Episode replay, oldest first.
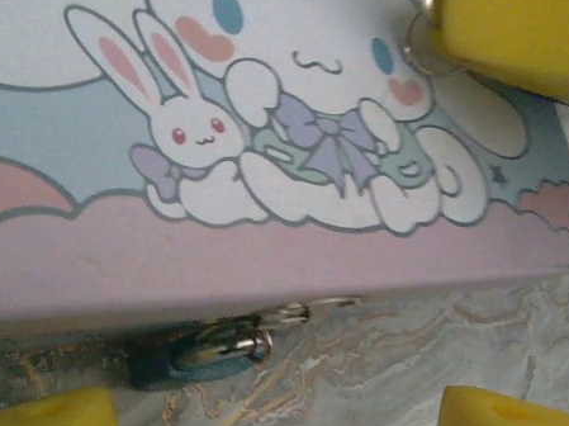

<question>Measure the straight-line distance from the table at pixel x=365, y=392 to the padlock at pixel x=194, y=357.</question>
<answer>The straight-line distance between the table at pixel x=365, y=392 and the padlock at pixel x=194, y=357 is 8.3 centimeters.</answer>
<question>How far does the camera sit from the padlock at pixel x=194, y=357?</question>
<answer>In this image, the depth of the padlock at pixel x=194, y=357 is roughly 10.0 centimeters.</answer>
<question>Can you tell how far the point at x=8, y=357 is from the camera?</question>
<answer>The point at x=8, y=357 lies at roughly 11.1 centimeters from the camera.</answer>
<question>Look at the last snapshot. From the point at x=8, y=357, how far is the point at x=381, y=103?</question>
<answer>The point at x=381, y=103 lies at a distance from the point at x=8, y=357 of about 9.9 centimeters.</answer>
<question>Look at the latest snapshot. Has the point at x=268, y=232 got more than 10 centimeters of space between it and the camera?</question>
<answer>No</answer>
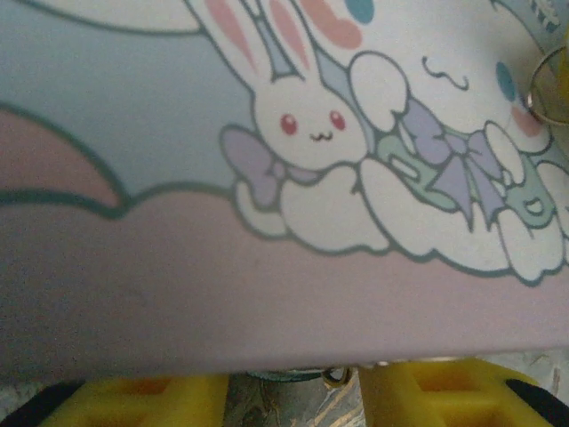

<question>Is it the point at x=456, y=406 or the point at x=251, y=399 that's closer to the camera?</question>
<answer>Of the point at x=251, y=399 and the point at x=456, y=406, the one nearer the lens is the point at x=456, y=406.</answer>
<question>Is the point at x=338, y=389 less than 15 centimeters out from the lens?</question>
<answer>Yes</answer>
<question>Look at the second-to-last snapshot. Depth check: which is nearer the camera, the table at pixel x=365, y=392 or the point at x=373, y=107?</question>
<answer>Of the table at pixel x=365, y=392 and the point at x=373, y=107, the one in front from the camera's view is the point at x=373, y=107.</answer>
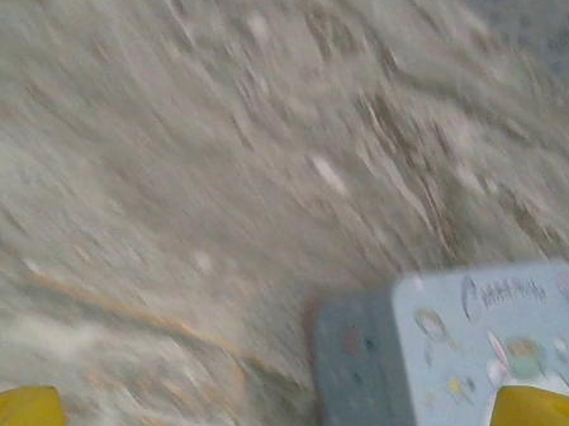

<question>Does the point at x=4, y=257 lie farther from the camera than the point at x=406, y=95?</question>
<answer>No</answer>
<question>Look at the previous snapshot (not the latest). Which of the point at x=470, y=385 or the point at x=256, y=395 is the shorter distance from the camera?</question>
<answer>Between the point at x=470, y=385 and the point at x=256, y=395, the one more in the foreground is the point at x=470, y=385.</answer>
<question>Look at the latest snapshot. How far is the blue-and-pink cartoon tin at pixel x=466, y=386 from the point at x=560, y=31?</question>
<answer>Measured in 3D, the distance from the blue-and-pink cartoon tin at pixel x=466, y=386 to the point at x=560, y=31 is 46.6 centimeters.</answer>
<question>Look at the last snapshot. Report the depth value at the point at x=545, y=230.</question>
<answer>The point at x=545, y=230 appears at a camera distance of 47.3 centimeters.</answer>
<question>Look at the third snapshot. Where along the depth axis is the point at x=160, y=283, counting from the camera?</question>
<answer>The camera depth at the point at x=160, y=283 is 24.8 centimeters.</answer>
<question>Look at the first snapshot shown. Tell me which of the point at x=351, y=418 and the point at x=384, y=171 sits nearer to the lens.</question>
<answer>Comparing how far the point at x=351, y=418 and the point at x=384, y=171 are from the camera, the nearer is the point at x=384, y=171.</answer>
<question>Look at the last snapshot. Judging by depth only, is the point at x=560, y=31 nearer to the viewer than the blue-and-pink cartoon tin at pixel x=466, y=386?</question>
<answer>No</answer>
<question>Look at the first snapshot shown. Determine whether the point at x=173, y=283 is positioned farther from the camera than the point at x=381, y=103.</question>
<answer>No</answer>
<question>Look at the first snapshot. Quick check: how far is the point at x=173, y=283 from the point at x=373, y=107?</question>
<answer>A straight line from the point at x=173, y=283 to the point at x=373, y=107 would be 5.2 centimeters long.</answer>
